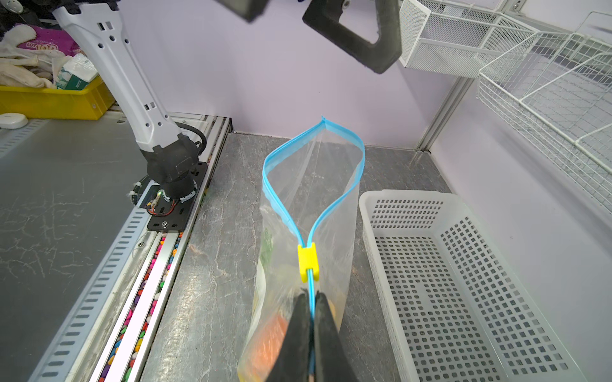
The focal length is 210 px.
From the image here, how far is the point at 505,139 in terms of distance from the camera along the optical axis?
0.554 meters

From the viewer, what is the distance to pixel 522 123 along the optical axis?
39.4 centimetres

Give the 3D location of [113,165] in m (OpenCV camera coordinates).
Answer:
(-0.490, -0.041, 0.536)

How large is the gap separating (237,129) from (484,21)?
0.770 meters

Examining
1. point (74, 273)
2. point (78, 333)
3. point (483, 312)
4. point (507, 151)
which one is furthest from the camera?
point (507, 151)

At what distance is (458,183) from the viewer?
2.232 ft

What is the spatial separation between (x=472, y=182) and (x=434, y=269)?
0.319m

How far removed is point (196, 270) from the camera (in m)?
0.406

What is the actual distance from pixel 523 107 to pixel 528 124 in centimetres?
2.9

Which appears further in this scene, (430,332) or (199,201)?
(199,201)

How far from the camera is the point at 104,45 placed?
0.964ft

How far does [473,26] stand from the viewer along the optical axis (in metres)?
0.556

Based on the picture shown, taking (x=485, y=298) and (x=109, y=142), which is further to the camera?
(x=109, y=142)

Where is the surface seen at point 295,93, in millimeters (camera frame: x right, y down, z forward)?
(-44, -271, 690)

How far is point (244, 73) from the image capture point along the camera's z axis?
2.129 ft

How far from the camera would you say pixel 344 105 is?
0.723 m

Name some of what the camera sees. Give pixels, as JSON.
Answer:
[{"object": "zip-top bag", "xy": [315, 185]}]

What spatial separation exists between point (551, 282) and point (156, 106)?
818 mm
